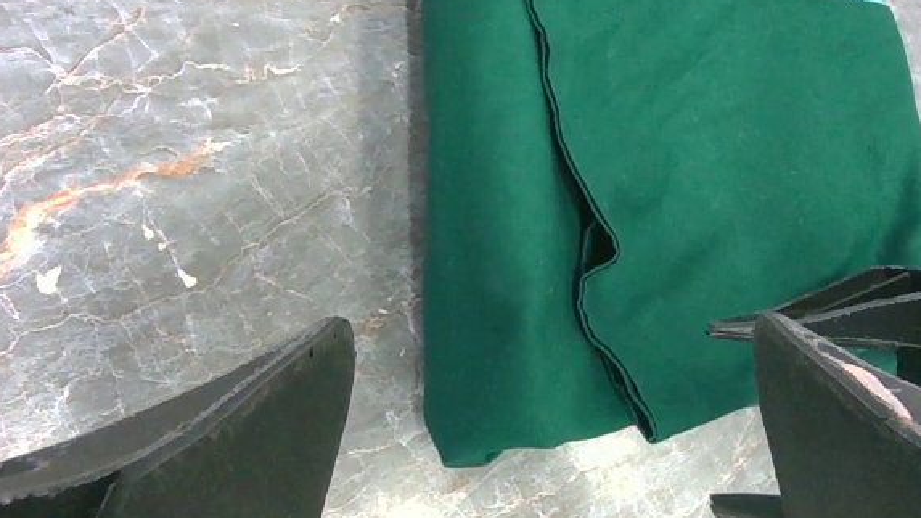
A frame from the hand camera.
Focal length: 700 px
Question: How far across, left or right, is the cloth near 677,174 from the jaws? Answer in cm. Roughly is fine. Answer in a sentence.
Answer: The left/right displacement of the cloth near 677,174 relative to the tool tip is 7 centimetres right.

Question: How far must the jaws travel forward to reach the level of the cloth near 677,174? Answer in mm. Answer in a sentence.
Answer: The remaining forward travel before the fingers are even with the cloth near 677,174 is 202 millimetres.

